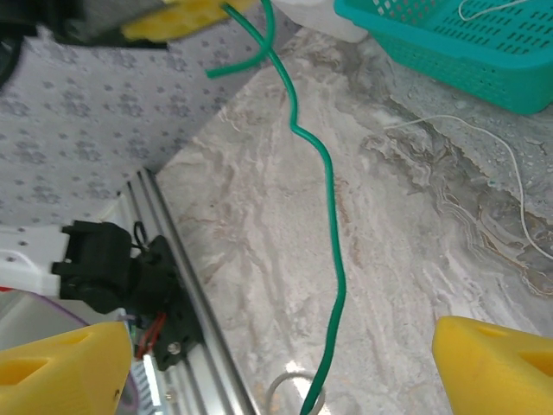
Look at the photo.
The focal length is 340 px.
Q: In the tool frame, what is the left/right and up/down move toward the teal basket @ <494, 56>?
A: Right: 6.1 inches, up: 2.7 inches.
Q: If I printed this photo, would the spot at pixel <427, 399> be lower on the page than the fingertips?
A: Yes.
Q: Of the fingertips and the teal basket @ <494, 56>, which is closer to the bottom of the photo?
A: The fingertips.
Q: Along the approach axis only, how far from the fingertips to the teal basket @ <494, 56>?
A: Roughly 7.6 inches.
